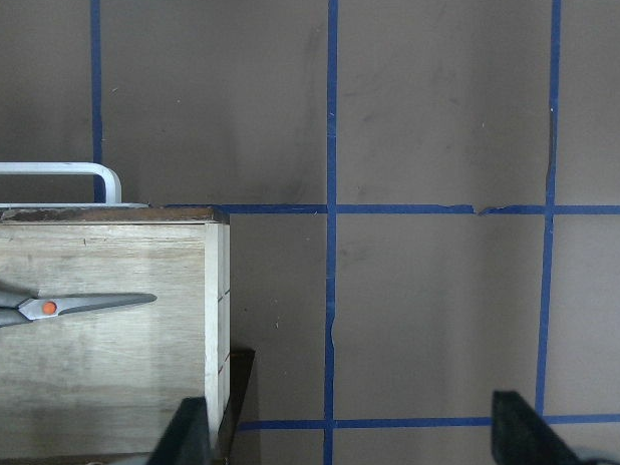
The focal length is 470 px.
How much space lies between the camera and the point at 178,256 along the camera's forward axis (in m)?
0.376

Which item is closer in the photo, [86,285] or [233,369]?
[86,285]

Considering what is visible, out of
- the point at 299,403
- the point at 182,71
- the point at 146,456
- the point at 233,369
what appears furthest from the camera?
the point at 299,403

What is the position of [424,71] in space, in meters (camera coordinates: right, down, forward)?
(0.120, -0.169, 0.488)

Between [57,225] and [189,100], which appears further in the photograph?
[189,100]

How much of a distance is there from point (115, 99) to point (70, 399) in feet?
0.956

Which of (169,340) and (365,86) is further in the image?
(365,86)

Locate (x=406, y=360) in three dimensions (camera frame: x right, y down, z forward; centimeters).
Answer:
(10.7, 14.1, 51.2)

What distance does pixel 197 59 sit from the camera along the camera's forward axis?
47.9cm

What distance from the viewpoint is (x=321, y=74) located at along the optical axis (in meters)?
0.485

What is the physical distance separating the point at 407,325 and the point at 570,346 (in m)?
0.186

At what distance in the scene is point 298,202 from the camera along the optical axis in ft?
1.622

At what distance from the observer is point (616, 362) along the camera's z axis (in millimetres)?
521

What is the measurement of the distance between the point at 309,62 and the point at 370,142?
0.104 metres

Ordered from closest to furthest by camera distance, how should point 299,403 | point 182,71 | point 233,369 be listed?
point 233,369, point 182,71, point 299,403

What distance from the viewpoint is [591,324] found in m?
0.516

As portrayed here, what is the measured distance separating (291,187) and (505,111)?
0.241m

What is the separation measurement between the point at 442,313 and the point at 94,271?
0.351m

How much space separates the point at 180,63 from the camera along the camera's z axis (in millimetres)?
479

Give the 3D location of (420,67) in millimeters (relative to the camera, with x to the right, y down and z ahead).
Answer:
(116, -173, 488)

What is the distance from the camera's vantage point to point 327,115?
0.488m

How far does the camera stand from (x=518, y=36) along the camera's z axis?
1.603ft

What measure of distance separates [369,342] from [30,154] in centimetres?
40.8
